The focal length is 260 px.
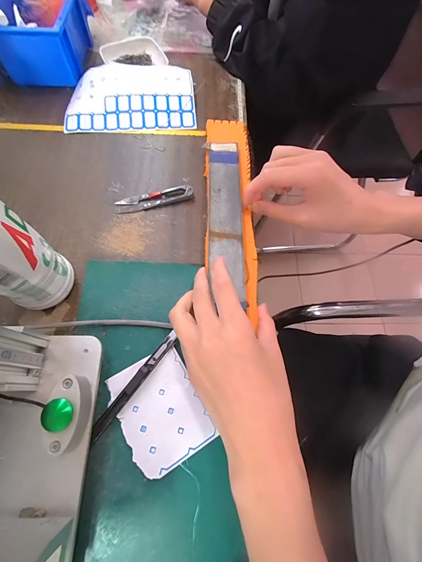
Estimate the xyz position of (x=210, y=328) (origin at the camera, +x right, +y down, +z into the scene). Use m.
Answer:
(-0.001, 0.042, 0.227)

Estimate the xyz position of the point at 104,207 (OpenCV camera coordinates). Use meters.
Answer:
(-0.142, -0.098, 0.348)

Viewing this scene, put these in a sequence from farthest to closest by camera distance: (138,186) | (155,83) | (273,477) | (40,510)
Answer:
1. (155,83)
2. (138,186)
3. (40,510)
4. (273,477)

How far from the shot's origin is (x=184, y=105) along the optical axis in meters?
0.415

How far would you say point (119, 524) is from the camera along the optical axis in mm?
222

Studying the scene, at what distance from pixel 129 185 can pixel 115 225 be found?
68 mm

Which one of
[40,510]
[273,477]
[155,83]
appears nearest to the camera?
[273,477]

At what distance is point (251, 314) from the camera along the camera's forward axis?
0.279 m

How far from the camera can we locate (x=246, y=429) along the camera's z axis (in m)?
0.194

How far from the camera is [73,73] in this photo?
419mm

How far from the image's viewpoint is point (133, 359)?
0.272 meters

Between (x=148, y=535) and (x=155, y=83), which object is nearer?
(x=148, y=535)

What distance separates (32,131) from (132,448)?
455 millimetres

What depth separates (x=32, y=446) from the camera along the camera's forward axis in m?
0.227

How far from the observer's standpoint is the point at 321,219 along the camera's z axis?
303 mm

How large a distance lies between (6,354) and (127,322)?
0.106m

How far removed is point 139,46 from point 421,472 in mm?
705

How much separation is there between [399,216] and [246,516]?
32.3 centimetres

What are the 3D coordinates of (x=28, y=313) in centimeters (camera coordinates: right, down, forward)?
(-20.5, 3.6, 29.4)

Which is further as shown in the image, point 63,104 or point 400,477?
point 63,104

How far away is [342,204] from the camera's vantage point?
0.955ft

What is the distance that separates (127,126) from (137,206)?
0.495ft

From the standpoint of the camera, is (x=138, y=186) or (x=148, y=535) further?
(x=138, y=186)
